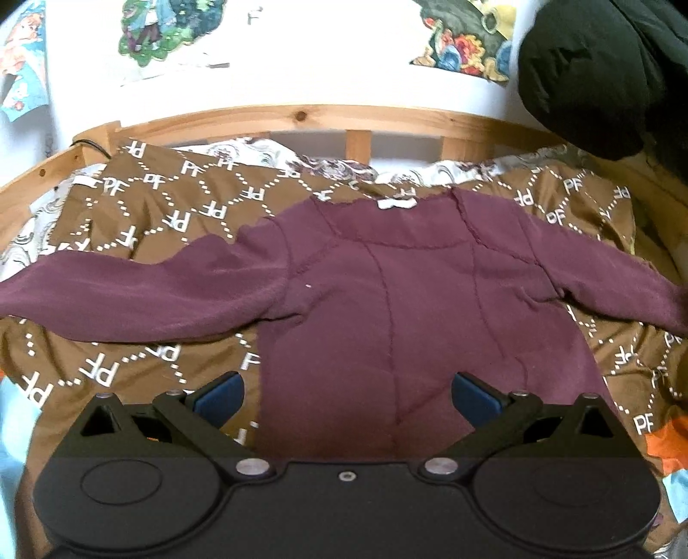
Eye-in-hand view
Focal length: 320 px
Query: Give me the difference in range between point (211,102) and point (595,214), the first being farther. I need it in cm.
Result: roughly 14.7 centimeters
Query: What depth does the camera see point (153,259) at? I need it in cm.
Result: roughly 31.9 centimeters
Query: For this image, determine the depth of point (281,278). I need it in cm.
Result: roughly 34.7 centimeters
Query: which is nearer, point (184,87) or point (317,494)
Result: point (317,494)
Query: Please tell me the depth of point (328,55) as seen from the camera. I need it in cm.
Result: roughly 49.0 centimeters
